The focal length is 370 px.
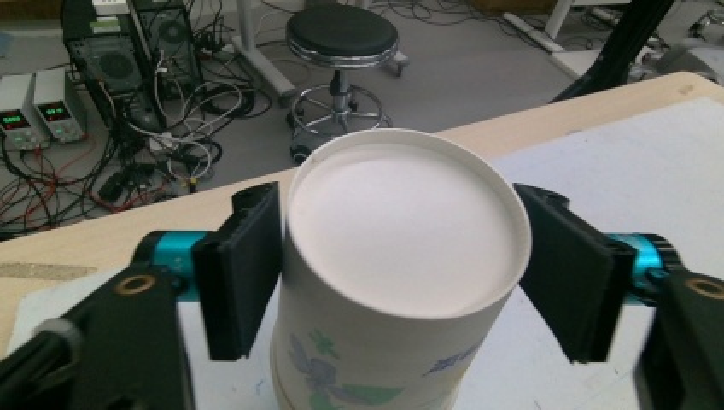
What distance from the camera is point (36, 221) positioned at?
40.51 inches

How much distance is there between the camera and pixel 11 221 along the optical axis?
102.1cm

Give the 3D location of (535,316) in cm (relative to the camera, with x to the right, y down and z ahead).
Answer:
(12.4, 8.0, 26.4)

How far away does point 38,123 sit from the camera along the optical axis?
45.68 inches

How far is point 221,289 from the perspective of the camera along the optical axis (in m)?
0.072

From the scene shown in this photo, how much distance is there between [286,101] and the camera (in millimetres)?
1463

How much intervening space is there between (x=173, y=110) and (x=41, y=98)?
37.8 cm

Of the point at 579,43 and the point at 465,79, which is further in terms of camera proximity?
the point at 579,43

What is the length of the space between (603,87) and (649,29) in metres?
0.203

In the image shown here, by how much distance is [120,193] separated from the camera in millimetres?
1113

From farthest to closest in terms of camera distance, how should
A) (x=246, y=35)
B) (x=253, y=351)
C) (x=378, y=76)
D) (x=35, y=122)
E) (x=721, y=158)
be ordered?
(x=378, y=76), (x=246, y=35), (x=35, y=122), (x=721, y=158), (x=253, y=351)

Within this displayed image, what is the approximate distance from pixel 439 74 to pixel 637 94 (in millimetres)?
1339

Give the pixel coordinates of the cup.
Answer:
(402, 212)

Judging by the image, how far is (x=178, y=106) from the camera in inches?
55.28

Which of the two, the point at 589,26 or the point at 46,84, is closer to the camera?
the point at 46,84

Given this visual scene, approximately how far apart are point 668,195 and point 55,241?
551 millimetres

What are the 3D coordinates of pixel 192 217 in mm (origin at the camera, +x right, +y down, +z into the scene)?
(-143, 11, 311)

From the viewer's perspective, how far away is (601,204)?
0.348m
